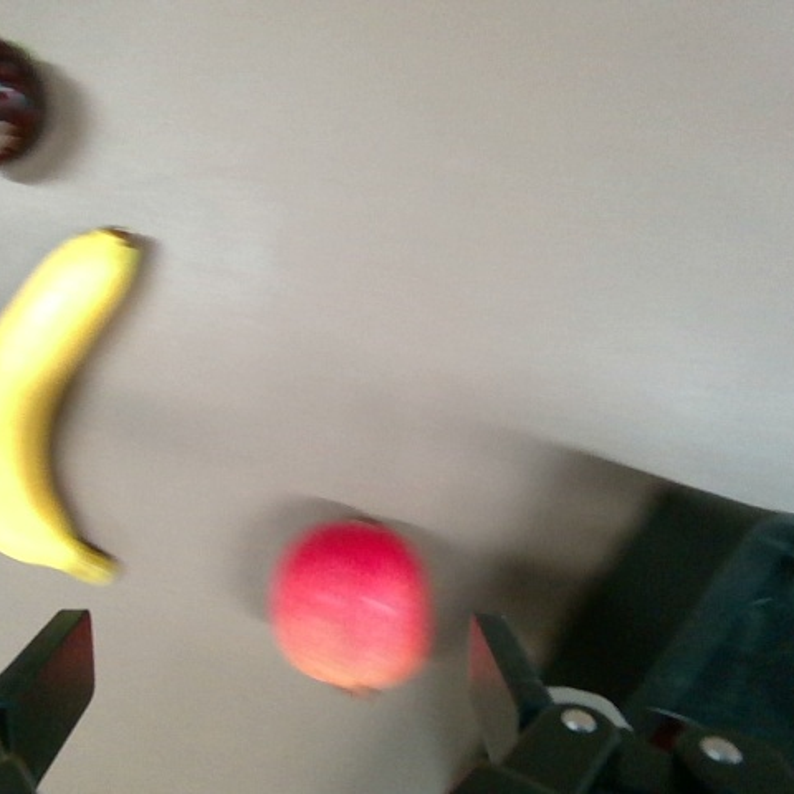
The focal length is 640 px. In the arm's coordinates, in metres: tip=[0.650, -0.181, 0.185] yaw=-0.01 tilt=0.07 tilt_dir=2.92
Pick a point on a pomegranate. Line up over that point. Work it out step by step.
Pomegranate: at (349, 604)
Spot straight below the gripper: (324, 493)
Offset right in the picture ≈ 0.014 m
Offset up in the picture ≈ -0.035 m
Picture right, in the arm's axes = (cos(yaw), sin(yaw)) = (cos(-0.01), sin(-0.01)) = (1.000, -0.010)
Picture up, in the arm's axes = (-sin(yaw), cos(yaw)) = (0.010, 1.000)
Move = offset right * picture right + offset up * picture up = 0.014 * (1.000, -0.010) + (-0.035) * (0.010, 1.000) = (0.014, -0.035) m
Target = tip + move = (0.650, -0.181) + (0.014, -0.035) = (0.664, -0.216) m
Distance to move = sqrt(0.014^2 + (-0.035)^2) = 0.038 m
Lined up before the move (within 0.02 m)? 0.038 >= 0.02, so no
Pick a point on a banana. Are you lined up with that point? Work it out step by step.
Banana: at (33, 420)
Spot straight below the gripper: (324, 493)
Offset right in the picture ≈ -0.150 m
Offset up in the picture ≈ 0.043 m
Picture right, in the arm's axes = (cos(yaw), sin(yaw)) = (cos(-0.01), sin(-0.01)) = (1.000, -0.010)
Picture up, in the arm's axes = (-sin(yaw), cos(yaw)) = (0.010, 1.000)
Move = offset right * picture right + offset up * picture up = -0.150 * (1.000, -0.010) + 0.043 * (0.010, 1.000) = (-0.150, 0.044) m
Target = tip + move = (0.650, -0.181) + (-0.150, 0.044) = (0.500, -0.137) m
Distance to move = sqrt((-0.150)^2 + 0.044^2) = 0.156 m
Lined up (within 0.02 m)? 0.156 >= 0.02, so no
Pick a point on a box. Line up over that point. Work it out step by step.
Box: at (761, 645)
Spot straight below the gripper: (324, 493)
Offset right in the picture ≈ 0.232 m
Offset up in the picture ≈ -0.085 m
Picture right, in the arm's axes = (cos(yaw), sin(yaw)) = (cos(-0.01), sin(-0.01)) = (1.000, -0.010)
Picture up, in the arm's axes = (-sin(yaw), cos(yaw)) = (0.010, 1.000)
Move = offset right * picture right + offset up * picture up = 0.232 * (1.000, -0.010) + (-0.085) * (0.010, 1.000) = (0.231, -0.087) m
Target = tip + move = (0.650, -0.181) + (0.231, -0.087) = (0.881, -0.268) m
Distance to move = sqrt(0.231^2 + (-0.087)^2) = 0.247 m
Lined up before the move (within 0.02 m)? 0.247 >= 0.02, so no
